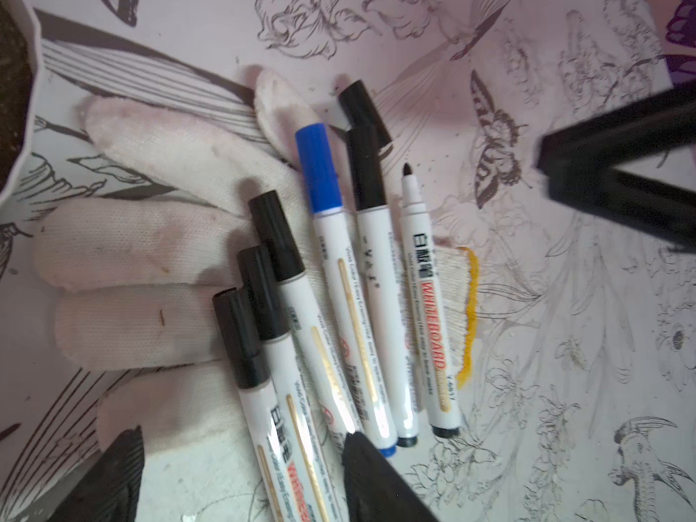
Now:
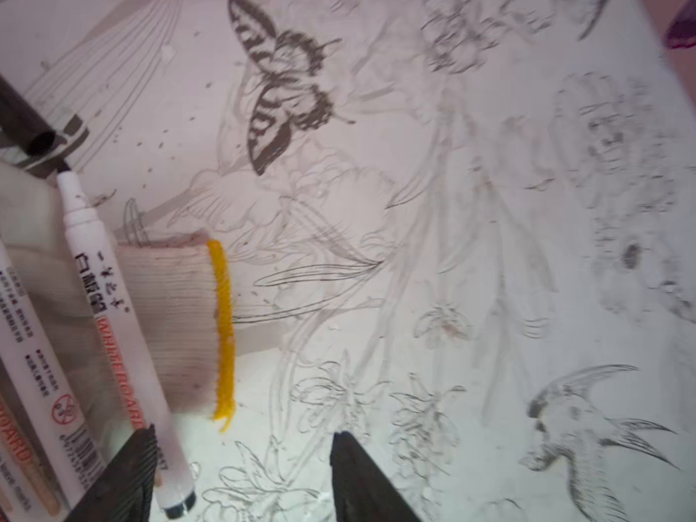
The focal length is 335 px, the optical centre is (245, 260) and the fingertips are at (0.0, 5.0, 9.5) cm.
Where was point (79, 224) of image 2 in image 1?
[420, 213]
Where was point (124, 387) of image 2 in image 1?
[434, 334]
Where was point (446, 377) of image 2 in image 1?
[570, 394]
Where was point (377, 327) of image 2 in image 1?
[535, 343]
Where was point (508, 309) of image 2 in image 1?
[607, 355]
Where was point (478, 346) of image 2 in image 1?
[589, 377]
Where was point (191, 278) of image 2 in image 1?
[455, 271]
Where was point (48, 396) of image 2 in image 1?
[404, 326]
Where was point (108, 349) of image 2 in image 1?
[427, 305]
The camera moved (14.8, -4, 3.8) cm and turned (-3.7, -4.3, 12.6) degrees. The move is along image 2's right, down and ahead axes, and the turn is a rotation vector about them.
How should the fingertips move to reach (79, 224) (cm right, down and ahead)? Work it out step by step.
In image 1: (420, 213)
Lens distortion: small
With the camera's turn undone = (420, 213) rotated by (3.7, 4.3, -12.6) degrees = (438, 146)
Shift in x = 438 − 79 = 359 px
Pixels from centre = 438 − 245 = 193 px
Depth = (focal length × move right − pixels from centre × move ahead) ÷ shift = (335 × 14.8 − 193 × 3.8) ÷ 359 = (4958 − 733.4) ÷ 359 = 4224.6 ÷ 359 = 11.8 cm
Right of the camera = (x − centre x) × depth ÷ focal length = (79 − 245) × 11.8 ÷ 335 = -5.8 cm
Down from the camera = (y − centre y) × depth ÷ focal length = (224 − 260) × 11.8 ÷ 335 = -1.3 cm
From the fingertips = (right, down, depth) − fingertips = (-5.8, -1.3, 11.8) − (0.0, 5.0, 9.5) = (-5.8, -6.3, 2.3) cm
Between the fingers? no
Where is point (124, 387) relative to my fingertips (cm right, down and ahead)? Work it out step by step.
In image 1: (434, 334)
Lens distortion: small
With the camera's turn undone = (434, 334) rotated by (3.7, 4.3, -12.6) degrees = (477, 267)
Shift in x = 477 − 124 = 353 px
Pixels from centre = 477 − 245 = 232 px
Depth = (focal length × move right − pixels from centre × move ahead) ÷ shift = (335 × 14.8 − 232 × 3.8) ÷ 353 = (4958 − 881.6) ÷ 353 = 4076.4 ÷ 353 = 11.5 cm
Right of the camera ≈ -4.2 cm
Down from the camera ≈ 4.1 cm
From the fingertips = (right, down, depth) − fingertips = (-4.2, 4.1, 11.5) − (0.0, 5.0, 9.5) = (-4.2, -0.9, 2.0) cm
Between the fingers? no
